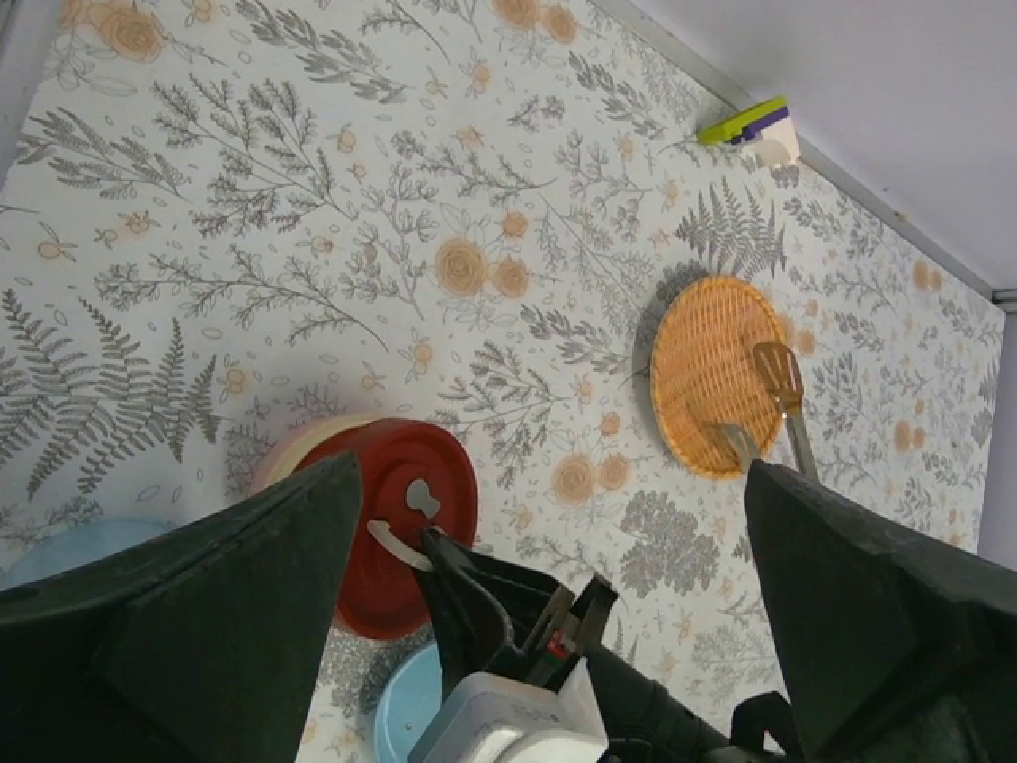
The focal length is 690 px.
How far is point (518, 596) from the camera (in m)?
0.332
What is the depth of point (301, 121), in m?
0.408
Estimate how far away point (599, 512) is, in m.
0.546
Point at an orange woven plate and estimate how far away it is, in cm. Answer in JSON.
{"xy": [719, 317], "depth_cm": 60.6}
